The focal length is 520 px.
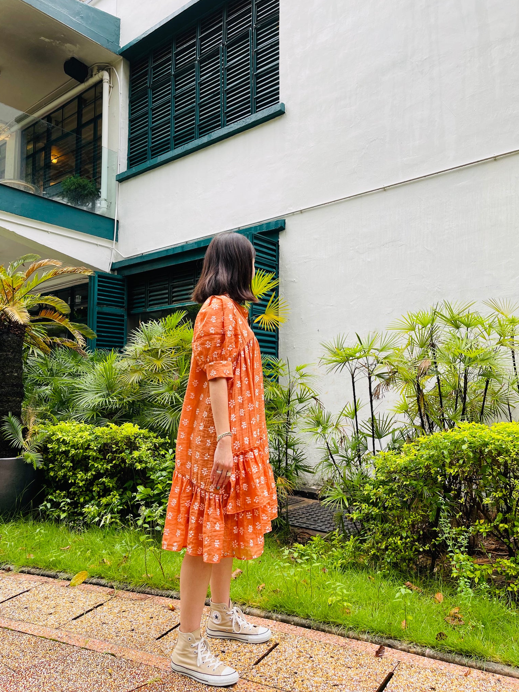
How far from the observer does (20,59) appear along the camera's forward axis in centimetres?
1059

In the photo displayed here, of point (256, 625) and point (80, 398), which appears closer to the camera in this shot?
point (256, 625)

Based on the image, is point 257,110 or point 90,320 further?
point 90,320

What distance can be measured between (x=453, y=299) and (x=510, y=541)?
298 cm

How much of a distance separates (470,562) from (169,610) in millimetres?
1760

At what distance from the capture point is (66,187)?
30.3 feet

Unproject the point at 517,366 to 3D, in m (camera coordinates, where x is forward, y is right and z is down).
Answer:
(4.81, 2.39, 0.19)

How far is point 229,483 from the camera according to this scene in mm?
2246

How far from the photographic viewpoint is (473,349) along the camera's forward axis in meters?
4.06

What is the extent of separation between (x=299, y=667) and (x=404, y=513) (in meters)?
1.49

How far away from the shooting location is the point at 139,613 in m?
2.82

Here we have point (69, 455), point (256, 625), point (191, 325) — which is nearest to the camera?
point (256, 625)

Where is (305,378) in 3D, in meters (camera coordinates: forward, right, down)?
(6.77, 0.60, 0.42)

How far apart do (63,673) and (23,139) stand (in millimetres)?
8597

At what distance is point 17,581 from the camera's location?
344 centimetres

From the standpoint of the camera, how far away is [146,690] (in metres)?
2.07

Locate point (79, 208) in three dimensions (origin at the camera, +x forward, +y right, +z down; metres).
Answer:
(9.30, -3.23, -2.46)

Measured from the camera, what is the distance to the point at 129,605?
294 centimetres

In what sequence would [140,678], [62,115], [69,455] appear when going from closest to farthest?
1. [140,678]
2. [69,455]
3. [62,115]

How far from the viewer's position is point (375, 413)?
605cm

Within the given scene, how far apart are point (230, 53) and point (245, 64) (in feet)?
1.38

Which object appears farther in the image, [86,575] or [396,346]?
[396,346]

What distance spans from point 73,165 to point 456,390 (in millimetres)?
8037
